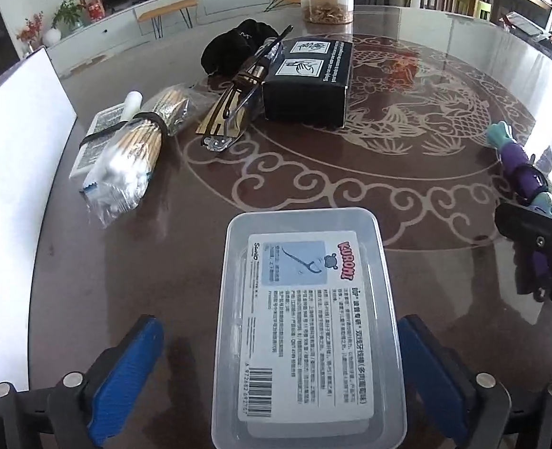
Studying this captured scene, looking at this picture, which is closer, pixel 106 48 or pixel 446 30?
pixel 446 30

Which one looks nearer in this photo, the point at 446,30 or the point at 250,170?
the point at 250,170

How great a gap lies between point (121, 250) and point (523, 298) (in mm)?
229

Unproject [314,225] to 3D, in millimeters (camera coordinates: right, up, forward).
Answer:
(14, 0, 111)

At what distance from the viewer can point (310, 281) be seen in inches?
3.82

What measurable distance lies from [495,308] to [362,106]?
0.177m

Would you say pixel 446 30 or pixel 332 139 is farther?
pixel 446 30

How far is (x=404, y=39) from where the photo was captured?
0.330 m

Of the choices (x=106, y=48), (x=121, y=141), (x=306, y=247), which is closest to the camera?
(x=306, y=247)

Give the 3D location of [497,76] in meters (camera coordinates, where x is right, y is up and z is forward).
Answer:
(0.294, 0.202, 0.271)

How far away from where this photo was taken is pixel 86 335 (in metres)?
0.124

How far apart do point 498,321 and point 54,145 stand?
36.1cm

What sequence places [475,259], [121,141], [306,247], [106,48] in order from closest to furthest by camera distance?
[306,247] → [475,259] → [121,141] → [106,48]

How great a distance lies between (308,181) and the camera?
0.562ft

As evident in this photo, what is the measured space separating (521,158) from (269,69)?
0.192 meters

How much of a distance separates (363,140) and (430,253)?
9.3 cm

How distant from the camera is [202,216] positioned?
0.162m

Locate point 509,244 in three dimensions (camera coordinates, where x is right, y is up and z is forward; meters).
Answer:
(0.138, -0.010, 0.132)

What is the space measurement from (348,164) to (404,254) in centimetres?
6.9

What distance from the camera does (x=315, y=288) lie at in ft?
0.313

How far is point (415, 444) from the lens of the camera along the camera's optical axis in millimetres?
84

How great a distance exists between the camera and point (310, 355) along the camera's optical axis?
8.2cm

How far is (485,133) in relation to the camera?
7.64 inches
